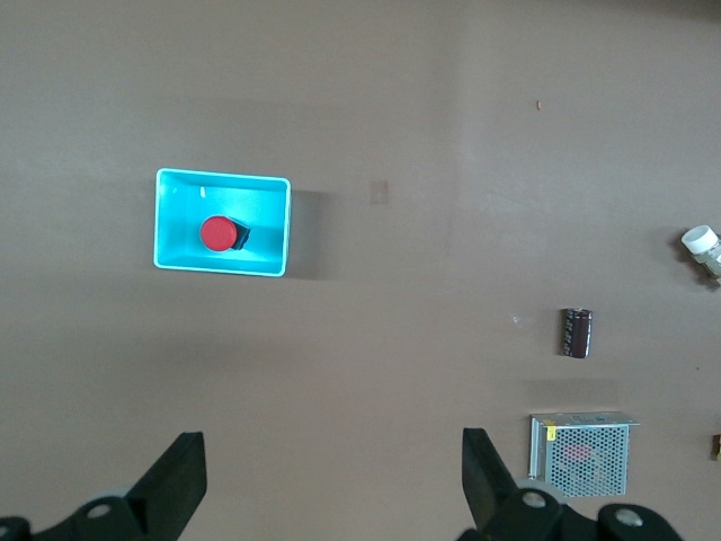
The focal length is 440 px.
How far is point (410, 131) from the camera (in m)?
0.545
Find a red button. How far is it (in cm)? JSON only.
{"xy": [219, 231], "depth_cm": 46.7}
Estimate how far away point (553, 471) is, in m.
0.566
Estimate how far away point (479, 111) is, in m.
0.546
